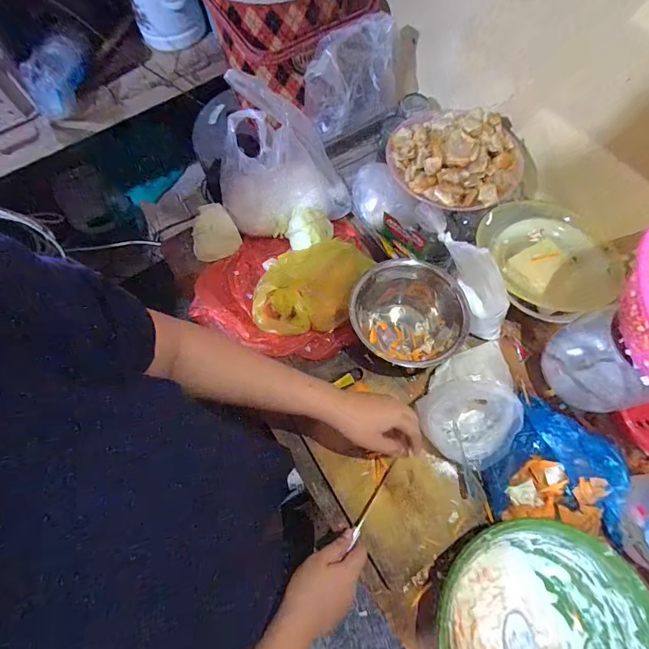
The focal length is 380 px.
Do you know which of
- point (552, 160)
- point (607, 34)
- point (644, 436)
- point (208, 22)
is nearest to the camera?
point (607, 34)

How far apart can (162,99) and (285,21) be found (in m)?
0.53

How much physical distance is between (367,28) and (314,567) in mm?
864

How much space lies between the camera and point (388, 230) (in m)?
0.65

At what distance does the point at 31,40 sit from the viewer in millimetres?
925

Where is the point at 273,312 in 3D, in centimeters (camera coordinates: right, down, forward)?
(-8.4, -2.2, 62.6)

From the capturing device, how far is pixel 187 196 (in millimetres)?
1385

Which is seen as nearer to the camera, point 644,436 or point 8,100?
point 644,436

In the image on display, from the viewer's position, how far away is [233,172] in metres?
0.60

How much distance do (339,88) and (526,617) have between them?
0.85 m

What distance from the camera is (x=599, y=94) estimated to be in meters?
0.52

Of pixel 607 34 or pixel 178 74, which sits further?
pixel 178 74

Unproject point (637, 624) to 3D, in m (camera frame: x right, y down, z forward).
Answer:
(0.354, 0.338, 0.444)

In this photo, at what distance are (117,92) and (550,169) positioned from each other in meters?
1.07

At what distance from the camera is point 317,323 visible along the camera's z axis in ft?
2.04

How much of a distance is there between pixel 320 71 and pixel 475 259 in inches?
17.34

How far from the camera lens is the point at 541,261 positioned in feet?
2.02

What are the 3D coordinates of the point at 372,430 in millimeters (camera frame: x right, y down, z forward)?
(60, 129, 480)

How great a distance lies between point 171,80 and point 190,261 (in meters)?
0.64

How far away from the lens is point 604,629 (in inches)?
19.05

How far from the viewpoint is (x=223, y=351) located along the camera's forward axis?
0.42 m

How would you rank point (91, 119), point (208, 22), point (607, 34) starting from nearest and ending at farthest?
point (607, 34)
point (208, 22)
point (91, 119)

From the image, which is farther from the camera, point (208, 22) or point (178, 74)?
point (178, 74)
